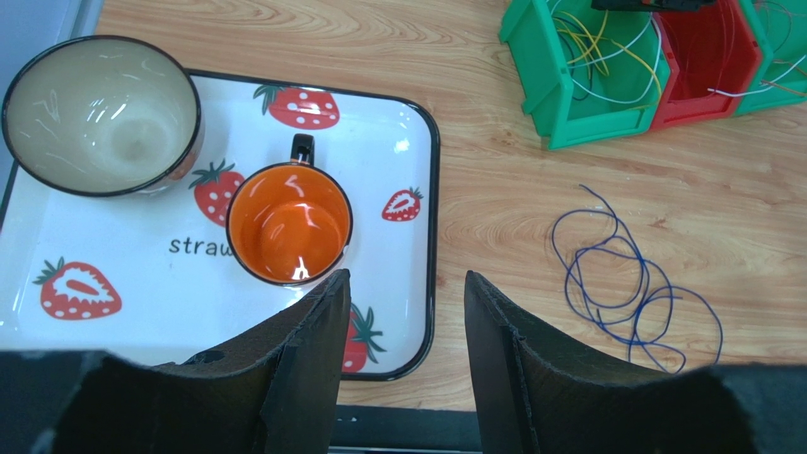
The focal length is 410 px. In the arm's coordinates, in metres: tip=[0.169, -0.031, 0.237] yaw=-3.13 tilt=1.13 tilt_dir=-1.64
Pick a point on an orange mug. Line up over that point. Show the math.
Orange mug: pixel (290, 215)
Spot straight below the gripper: (363, 312)
Gap right in the image: about -0.070 m
Gap up in the image: about 0.083 m
Image right, in the arm's axes = (cos(yaw), sin(yaw)) = (cos(-3.13), sin(-3.13)) = (-1.000, -0.012)
Image up, in the arm's axes = (-sin(yaw), cos(yaw)) = (0.012, -1.000)
Move = gap right * image right + gap up * image up = -0.070 * (-1.000, -0.012) + 0.083 * (0.012, -1.000) = (0.071, -0.082) m
New position = tip + move = (0.169, -0.031) + (0.071, -0.082) = (0.240, -0.113) m
Distance to move = sqrt(0.071^2 + (-0.082)^2) = 0.108 m
Already lined up (within 0.02 m)? 0.108 >= 0.02, so no
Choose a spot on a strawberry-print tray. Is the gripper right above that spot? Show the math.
Strawberry-print tray: pixel (124, 281)
Spot straight below the gripper: (363, 312)
Gap right in the image: about -0.201 m
Gap up in the image: about 0.020 m
Image right, in the arm's axes = (cos(yaw), sin(yaw)) = (cos(-3.13), sin(-3.13)) = (-1.000, -0.012)
Image up, in the arm's axes = (-sin(yaw), cos(yaw)) = (0.012, -1.000)
Move = gap right * image right + gap up * image up = -0.201 * (-1.000, -0.012) + 0.020 * (0.012, -1.000) = (0.201, -0.018) m
New position = tip + move = (0.169, -0.031) + (0.201, -0.018) = (0.370, -0.049) m
Distance to move = sqrt(0.201^2 + (-0.018)^2) = 0.202 m
Lined up (within 0.02 m)? 0.202 >= 0.02, so no
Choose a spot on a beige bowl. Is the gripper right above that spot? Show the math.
Beige bowl: pixel (102, 108)
Spot straight below the gripper: (363, 312)
Gap right in the image: about -0.222 m
Gap up in the image: about 0.157 m
Image right, in the arm's axes = (cos(yaw), sin(yaw)) = (cos(-3.13), sin(-3.13)) = (-1.000, -0.012)
Image up, in the arm's axes = (-sin(yaw), cos(yaw)) = (0.012, -1.000)
Move = gap right * image right + gap up * image up = -0.222 * (-1.000, -0.012) + 0.157 * (0.012, -1.000) = (0.224, -0.154) m
New position = tip + move = (0.169, -0.031) + (0.224, -0.154) = (0.393, -0.185) m
Distance to move = sqrt(0.224^2 + (-0.154)^2) = 0.272 m
Lined up (within 0.02 m)? 0.272 >= 0.02, so no
